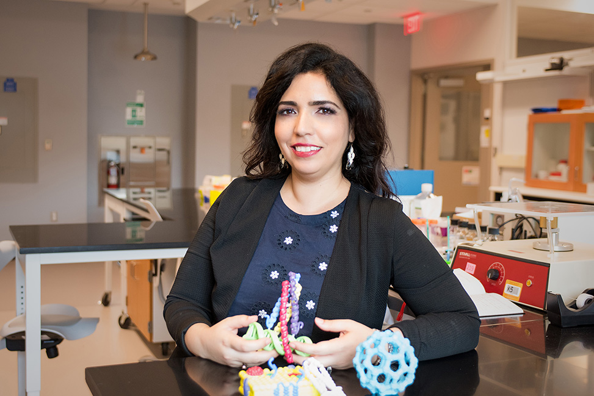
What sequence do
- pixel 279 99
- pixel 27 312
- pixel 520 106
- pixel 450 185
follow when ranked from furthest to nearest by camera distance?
pixel 450 185
pixel 520 106
pixel 27 312
pixel 279 99

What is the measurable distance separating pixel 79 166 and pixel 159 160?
0.99 metres

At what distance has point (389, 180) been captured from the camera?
1.55m

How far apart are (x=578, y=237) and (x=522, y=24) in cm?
418

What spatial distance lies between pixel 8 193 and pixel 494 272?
19.5ft

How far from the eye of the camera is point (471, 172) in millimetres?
6512

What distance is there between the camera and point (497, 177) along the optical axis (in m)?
5.93

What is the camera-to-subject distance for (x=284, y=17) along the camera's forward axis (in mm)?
7078

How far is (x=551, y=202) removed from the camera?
2.12 m

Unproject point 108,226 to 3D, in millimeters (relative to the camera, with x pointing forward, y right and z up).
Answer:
(3113, -1031, -157)

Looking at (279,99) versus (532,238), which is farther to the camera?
(532,238)

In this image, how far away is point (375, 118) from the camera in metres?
1.40

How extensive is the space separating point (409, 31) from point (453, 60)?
1.99 ft

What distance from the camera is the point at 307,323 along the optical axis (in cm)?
128

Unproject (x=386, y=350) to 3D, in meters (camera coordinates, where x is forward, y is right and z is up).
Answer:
(1.04, 0.16, -0.28)

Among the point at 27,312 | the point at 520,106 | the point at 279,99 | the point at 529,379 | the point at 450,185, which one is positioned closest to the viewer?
the point at 529,379

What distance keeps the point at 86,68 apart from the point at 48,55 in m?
0.41

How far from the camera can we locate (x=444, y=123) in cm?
697

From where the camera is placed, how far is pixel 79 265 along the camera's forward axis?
626 cm

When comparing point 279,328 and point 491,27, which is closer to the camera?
point 279,328

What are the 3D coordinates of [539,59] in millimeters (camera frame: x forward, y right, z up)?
(5266, 2239, 1280)

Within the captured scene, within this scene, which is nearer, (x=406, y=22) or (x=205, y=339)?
(x=205, y=339)

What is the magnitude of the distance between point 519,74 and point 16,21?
526 centimetres
